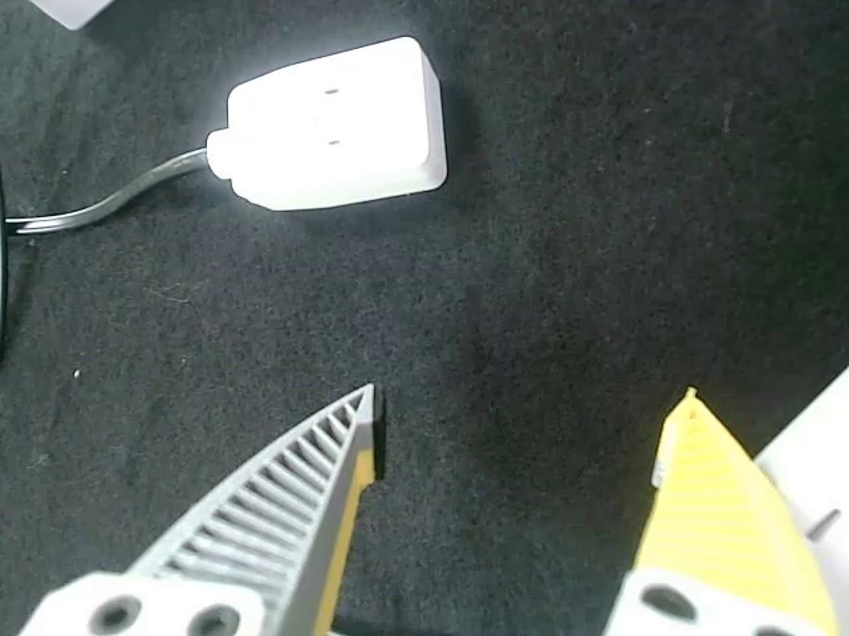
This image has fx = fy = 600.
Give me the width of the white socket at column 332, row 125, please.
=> approx. 2.9 centimeters
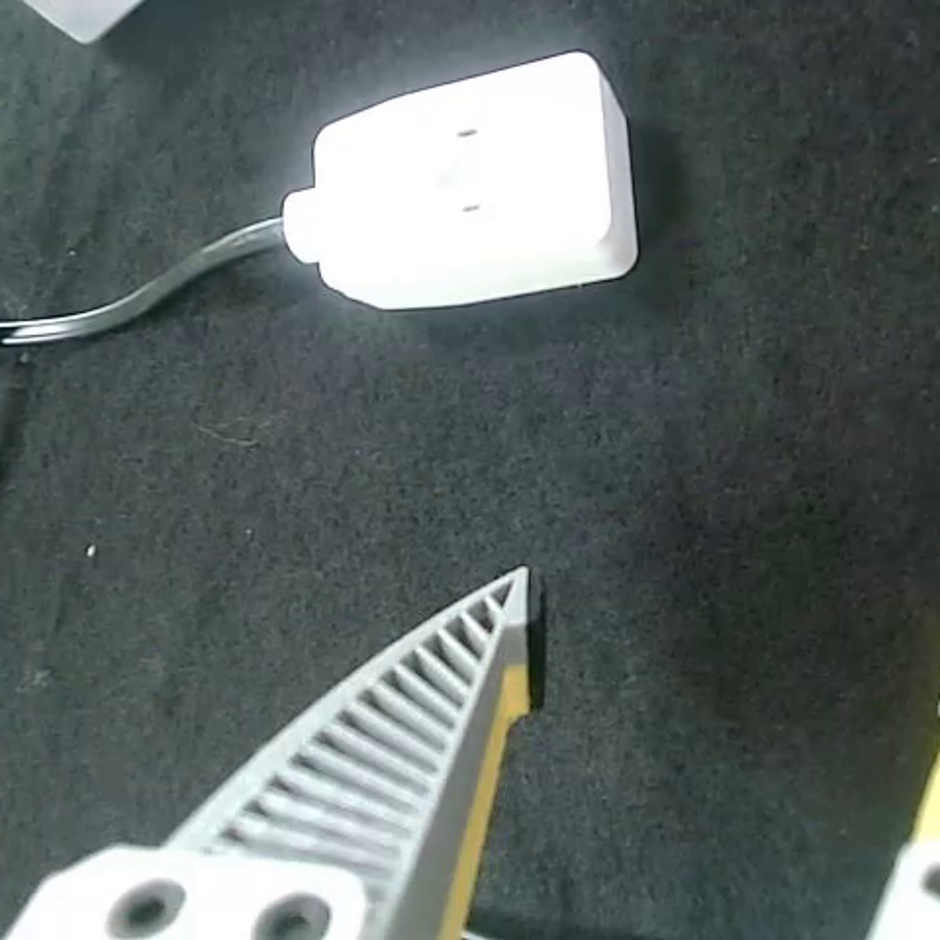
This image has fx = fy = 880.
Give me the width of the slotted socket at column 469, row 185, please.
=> approx. 2.9 centimeters
